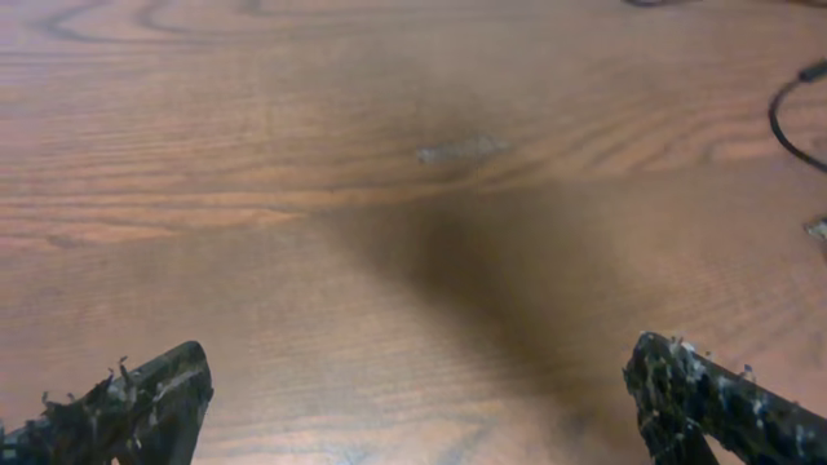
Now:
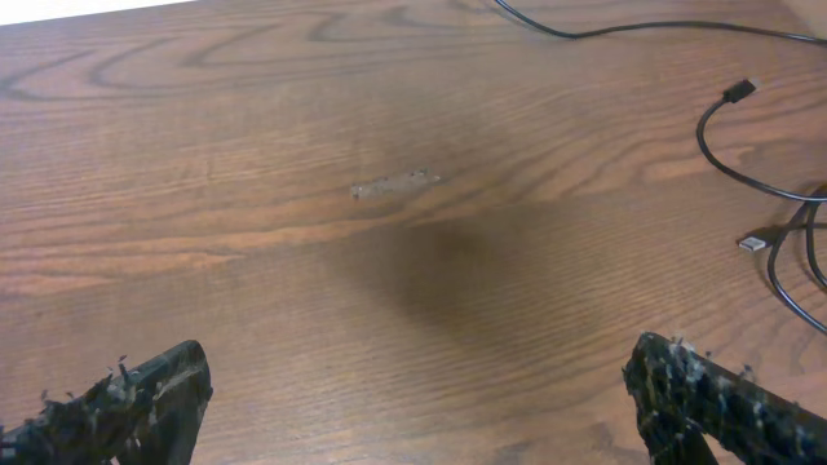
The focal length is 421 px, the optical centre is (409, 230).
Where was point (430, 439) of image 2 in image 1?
[497, 404]
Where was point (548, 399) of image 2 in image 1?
[612, 372]
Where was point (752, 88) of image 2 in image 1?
out of view
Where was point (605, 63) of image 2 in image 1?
[677, 34]
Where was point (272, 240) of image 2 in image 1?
[336, 200]
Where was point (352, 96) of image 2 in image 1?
[414, 54]
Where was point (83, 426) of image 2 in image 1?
on the gripper
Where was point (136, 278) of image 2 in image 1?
[200, 231]
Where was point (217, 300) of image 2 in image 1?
[283, 257]
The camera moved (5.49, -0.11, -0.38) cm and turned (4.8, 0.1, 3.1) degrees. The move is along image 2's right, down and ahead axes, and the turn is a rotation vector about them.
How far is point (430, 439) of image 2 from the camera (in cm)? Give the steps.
Same point in image 1: (497, 404)
Lens distortion: small
Corrected for the turn = (497, 404) rotated by (-4.8, -0.1, -3.1) degrees = (510, 441)
Shift in x = 510 - 430 = 80 px
Pixels from centre = 510 - 409 = 101 px
Depth = (focal length · move right - pixels from centre · move ahead) / shift = (421 · 5.49 - 101 · (-0.38)) / 80 = (2311.29 - (-38.38)) / 80 = 2349.67 / 80 = 29.4 cm
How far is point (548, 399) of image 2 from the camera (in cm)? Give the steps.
Same point in image 1: (612, 372)
Lens distortion: small
Corrected for the turn = (612, 372) rotated by (-4.8, -0.1, -3.1) degrees = (626, 401)
Shift in x = 626 - 548 = 78 px
Pixels from centre = 626 - 409 = 217 px
Depth = (focal length · move right - pixels from centre · move ahead) / shift = (421 · 5.49 - 217 · (-0.38)) / 78 = (2311.29 - (-82.46)) / 78 = 2393.75 / 78 = 30.7 cm
